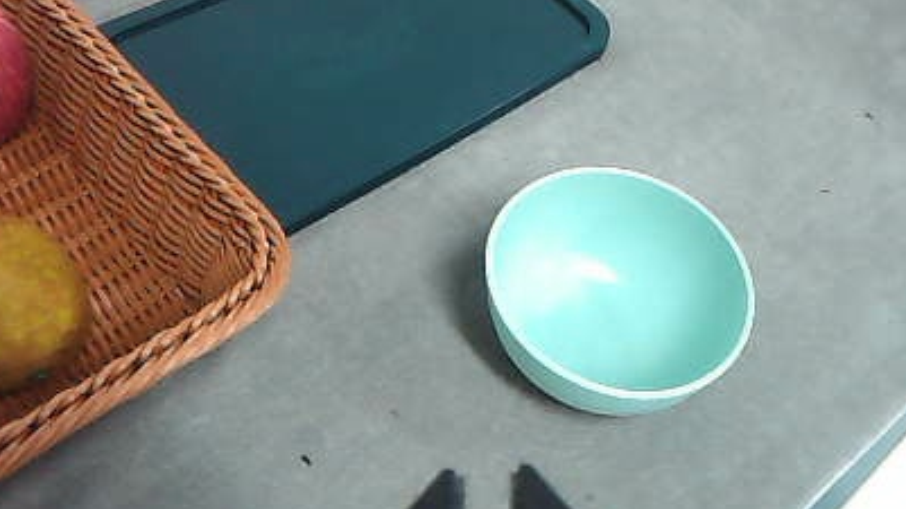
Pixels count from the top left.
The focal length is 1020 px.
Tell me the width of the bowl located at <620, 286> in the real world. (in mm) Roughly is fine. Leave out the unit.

124

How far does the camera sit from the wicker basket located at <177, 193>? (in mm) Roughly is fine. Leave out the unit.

440

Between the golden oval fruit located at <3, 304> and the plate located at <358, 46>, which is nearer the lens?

golden oval fruit

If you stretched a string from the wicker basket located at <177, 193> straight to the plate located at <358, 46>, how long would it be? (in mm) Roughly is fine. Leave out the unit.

172

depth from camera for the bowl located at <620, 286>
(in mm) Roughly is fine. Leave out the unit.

511

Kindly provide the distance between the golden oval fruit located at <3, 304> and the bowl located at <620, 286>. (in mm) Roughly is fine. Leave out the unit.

277

